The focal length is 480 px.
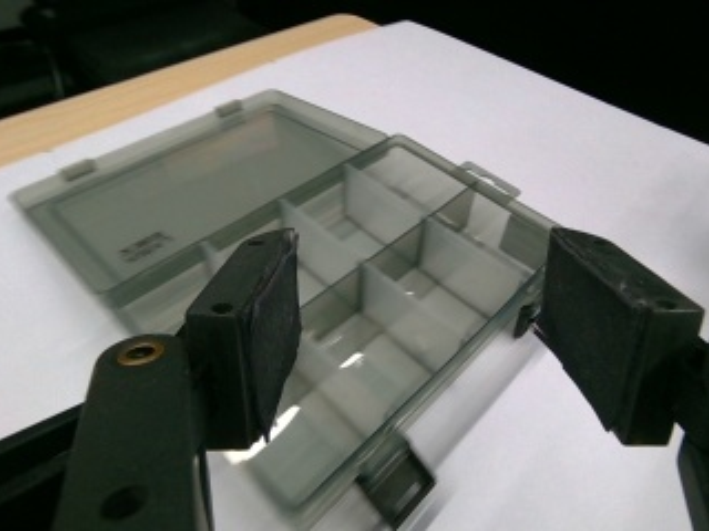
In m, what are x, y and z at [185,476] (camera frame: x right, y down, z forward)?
(-0.018, 0.023, 0.053)

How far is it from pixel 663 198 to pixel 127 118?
0.423 meters

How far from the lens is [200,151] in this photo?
350 mm

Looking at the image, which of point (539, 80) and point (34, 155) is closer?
point (34, 155)

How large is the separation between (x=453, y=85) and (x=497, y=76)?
53mm

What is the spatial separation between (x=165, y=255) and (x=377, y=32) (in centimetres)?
37.2

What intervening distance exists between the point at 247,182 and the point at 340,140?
7.3 centimetres

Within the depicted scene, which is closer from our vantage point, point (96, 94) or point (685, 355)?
point (685, 355)

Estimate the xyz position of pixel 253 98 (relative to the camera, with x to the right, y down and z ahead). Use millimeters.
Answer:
(-80, -134, 392)

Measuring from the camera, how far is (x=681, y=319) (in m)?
0.070

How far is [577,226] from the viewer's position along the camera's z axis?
1.050 ft

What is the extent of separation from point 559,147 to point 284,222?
248 mm

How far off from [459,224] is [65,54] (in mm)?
1006

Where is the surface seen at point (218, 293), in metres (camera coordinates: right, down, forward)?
(-0.022, 0.005, 0.081)

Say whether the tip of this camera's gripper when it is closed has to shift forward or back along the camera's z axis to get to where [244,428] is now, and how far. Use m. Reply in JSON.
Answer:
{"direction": "back", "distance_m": 0.033}

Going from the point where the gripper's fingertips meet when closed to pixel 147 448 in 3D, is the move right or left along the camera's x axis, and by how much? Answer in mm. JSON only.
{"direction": "left", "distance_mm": 43}

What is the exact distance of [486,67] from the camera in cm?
48.0

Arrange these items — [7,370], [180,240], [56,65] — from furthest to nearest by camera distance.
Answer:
[56,65]
[180,240]
[7,370]

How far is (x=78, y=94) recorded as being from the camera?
3.359 feet

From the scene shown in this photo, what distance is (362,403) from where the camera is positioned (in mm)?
214

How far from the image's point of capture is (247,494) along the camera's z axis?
203 mm

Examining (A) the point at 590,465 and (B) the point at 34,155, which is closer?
(A) the point at 590,465

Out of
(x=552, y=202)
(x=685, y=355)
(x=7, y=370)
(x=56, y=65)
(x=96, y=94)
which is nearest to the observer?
(x=685, y=355)

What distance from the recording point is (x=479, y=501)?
200mm

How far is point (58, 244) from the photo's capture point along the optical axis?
277mm

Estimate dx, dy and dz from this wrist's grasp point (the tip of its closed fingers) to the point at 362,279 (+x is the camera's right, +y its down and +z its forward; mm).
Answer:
(-14, 5, 132)

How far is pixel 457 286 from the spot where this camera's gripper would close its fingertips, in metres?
0.162
